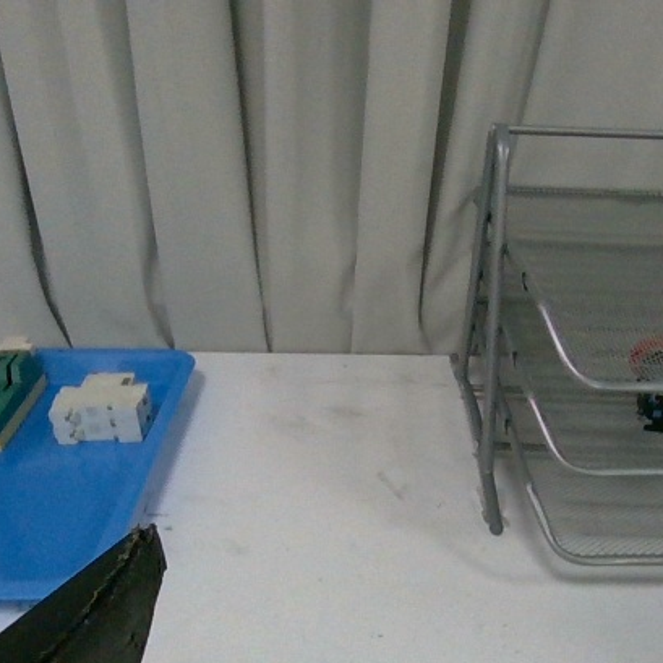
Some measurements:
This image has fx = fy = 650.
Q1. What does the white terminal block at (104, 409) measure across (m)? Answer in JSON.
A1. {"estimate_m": 0.083}

